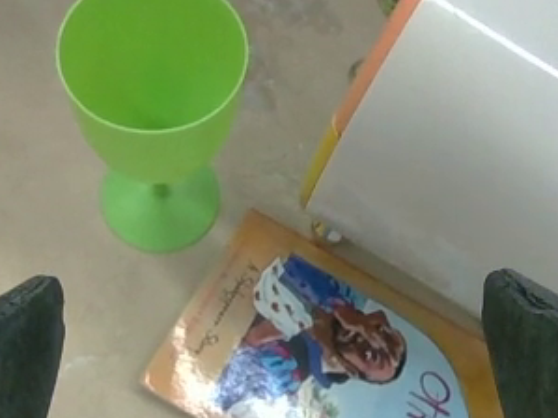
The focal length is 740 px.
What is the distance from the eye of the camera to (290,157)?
49.0 centimetres

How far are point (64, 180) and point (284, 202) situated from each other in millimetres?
141

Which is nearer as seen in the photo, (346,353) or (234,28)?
(234,28)

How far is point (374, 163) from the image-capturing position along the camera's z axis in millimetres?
303

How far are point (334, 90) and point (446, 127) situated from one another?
0.24 m

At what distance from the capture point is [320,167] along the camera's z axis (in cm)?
32.9

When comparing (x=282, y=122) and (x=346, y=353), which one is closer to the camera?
(x=346, y=353)

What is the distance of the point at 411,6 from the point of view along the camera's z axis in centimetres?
26.4

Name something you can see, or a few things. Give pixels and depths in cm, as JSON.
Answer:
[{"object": "book", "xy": [320, 379], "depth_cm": 43.0}]

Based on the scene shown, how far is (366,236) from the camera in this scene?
36.5 cm

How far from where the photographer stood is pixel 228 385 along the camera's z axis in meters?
0.42

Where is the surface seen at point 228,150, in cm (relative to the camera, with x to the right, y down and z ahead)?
(-3.3, -3.9, 48.7)

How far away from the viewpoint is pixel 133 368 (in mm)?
427

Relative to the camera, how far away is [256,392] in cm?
42.2

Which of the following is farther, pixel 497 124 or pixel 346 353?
pixel 346 353

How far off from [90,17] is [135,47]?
0.03 m

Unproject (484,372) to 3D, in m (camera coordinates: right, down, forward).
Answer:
(0.125, 0.099, 0.446)

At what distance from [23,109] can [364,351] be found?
0.885 feet
